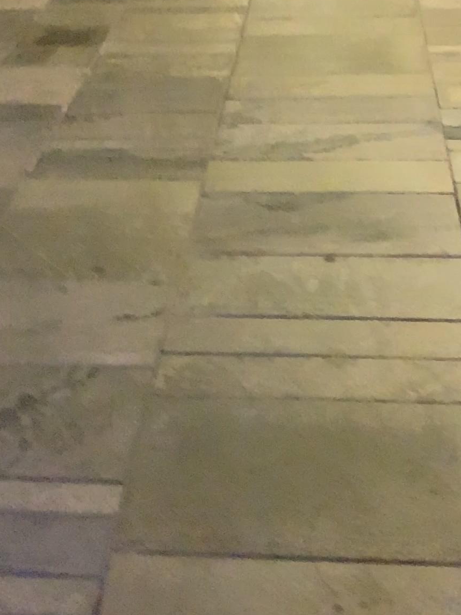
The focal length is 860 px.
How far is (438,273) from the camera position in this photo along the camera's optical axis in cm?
175

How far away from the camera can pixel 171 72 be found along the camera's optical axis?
8.49ft

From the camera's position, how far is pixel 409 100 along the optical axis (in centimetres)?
236

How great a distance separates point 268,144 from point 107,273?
24.8 inches

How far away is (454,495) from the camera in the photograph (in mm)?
1335

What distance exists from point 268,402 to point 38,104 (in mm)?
1360

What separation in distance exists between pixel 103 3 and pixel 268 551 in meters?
2.39

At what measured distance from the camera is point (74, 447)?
4.79 ft

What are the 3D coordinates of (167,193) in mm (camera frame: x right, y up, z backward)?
(-150, 272, -2049)

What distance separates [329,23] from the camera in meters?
2.82

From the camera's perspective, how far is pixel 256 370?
157 cm

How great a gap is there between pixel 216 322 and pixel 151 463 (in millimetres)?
352

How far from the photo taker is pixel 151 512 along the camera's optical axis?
4.43 ft

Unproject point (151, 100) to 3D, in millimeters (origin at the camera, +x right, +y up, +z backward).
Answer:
(-227, 594, -2445)

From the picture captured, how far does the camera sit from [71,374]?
1.59m

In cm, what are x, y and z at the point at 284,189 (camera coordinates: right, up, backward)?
(13, 28, -203)
